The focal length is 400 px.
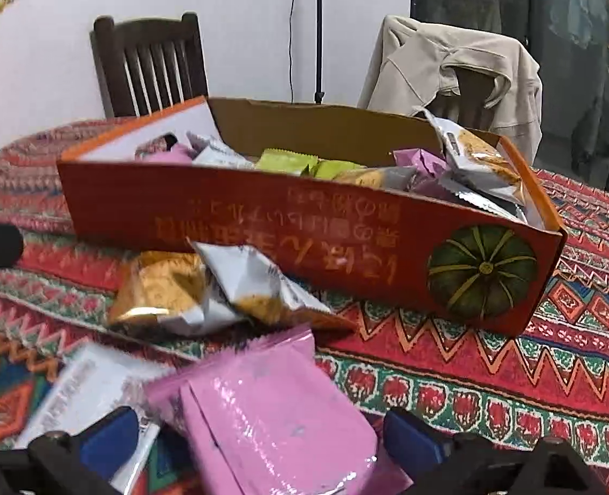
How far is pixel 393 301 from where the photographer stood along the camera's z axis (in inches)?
8.83

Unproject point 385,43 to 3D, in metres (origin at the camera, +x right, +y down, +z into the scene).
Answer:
(0.255, -0.625, 1.088)

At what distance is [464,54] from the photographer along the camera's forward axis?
1016mm

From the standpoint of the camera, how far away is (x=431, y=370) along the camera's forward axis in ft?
0.61

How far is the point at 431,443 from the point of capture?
9.1cm

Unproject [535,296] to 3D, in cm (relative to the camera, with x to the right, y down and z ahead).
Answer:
(12.6, 2.1, 19.1)

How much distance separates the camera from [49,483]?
0.06 meters

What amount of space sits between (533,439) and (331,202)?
154mm

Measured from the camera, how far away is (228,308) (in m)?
0.19

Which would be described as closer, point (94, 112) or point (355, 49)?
point (94, 112)

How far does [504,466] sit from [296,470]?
0.201 ft

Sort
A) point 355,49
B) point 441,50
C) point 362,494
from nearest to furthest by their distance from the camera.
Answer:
point 362,494, point 441,50, point 355,49

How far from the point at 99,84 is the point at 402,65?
0.82m

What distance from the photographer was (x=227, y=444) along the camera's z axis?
0.11 m

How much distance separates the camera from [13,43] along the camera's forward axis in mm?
530

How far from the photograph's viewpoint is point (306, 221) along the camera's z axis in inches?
8.47

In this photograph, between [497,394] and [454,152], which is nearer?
[497,394]

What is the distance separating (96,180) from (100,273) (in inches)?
2.54

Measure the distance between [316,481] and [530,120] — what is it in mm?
1209

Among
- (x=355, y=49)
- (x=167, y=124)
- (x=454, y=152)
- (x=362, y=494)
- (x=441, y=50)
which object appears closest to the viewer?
(x=362, y=494)

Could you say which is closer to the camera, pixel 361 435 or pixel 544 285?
pixel 361 435

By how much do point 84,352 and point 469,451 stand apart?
18.5 cm

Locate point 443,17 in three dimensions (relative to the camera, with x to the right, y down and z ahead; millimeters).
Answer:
(699, -1156, 1658)
